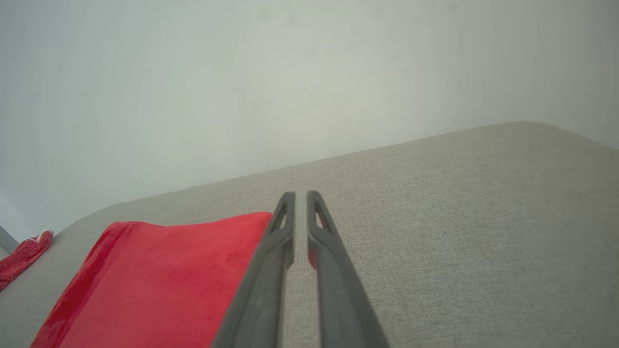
Can you tell me which is farther away, the surface at x=128, y=132 or the surface at x=460, y=59? Answer in JSON. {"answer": "surface at x=128, y=132"}
Give the depth of the surface at x=255, y=181 relative to the camera. Use centimetres. Answer in JSON. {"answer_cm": 43.9}
How much distance separates the camera from the surface at x=489, y=328 (centimetres)? Answer in JSON. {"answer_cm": 15.3}
From where this photo was taken, how far away is the surface at x=201, y=252 (centimetres)? Answer in JSON. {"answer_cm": 23.8}
